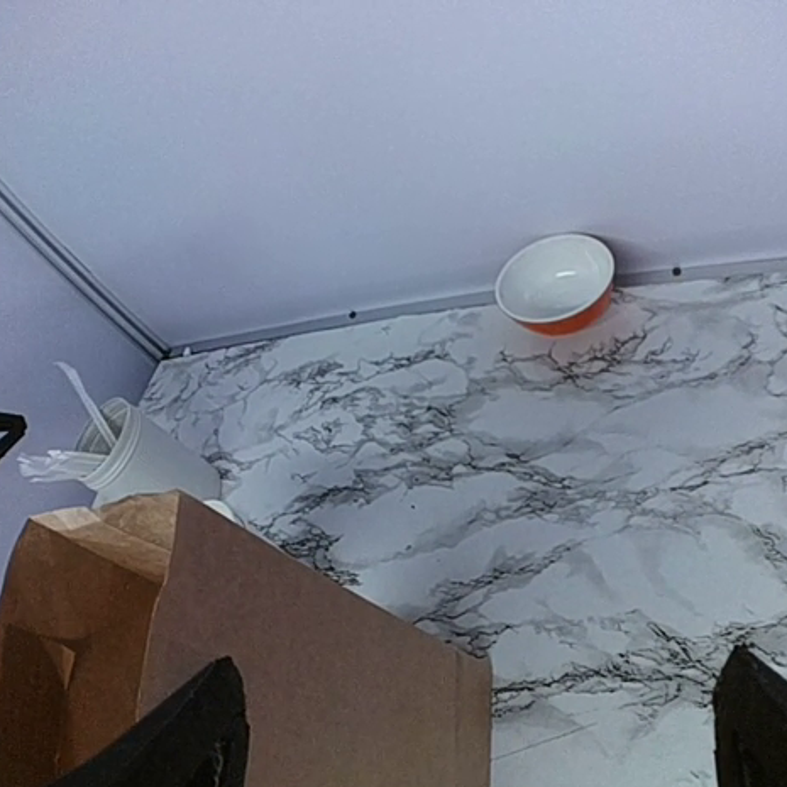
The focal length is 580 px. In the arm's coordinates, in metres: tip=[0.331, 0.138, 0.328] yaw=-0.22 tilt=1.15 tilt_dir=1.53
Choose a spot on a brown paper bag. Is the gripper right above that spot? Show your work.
Brown paper bag: pixel (126, 596)
Spot straight below the gripper: (659, 752)
Gap right in the picture ~ -0.233 m
Gap up in the picture ~ 0.064 m
Picture right, in the arm's axes = (cos(yaw), sin(yaw)) = (cos(-0.22), sin(-0.22)) = (0.976, -0.218)
Picture up, in the arm's axes = (-sin(yaw), cos(yaw)) = (0.218, 0.976)
Move = gap right * picture right + gap up * picture up = -0.233 * (0.976, -0.218) + 0.064 * (0.218, 0.976) = (-0.213, 0.113) m
New position = tip + move = (0.331, 0.138) + (-0.213, 0.113) = (0.118, 0.251) m
Length of the move = sqrt((-0.213)**2 + 0.113**2) = 0.241 m
Lined up (within 0.02 m)? 0.241 >= 0.02, so no
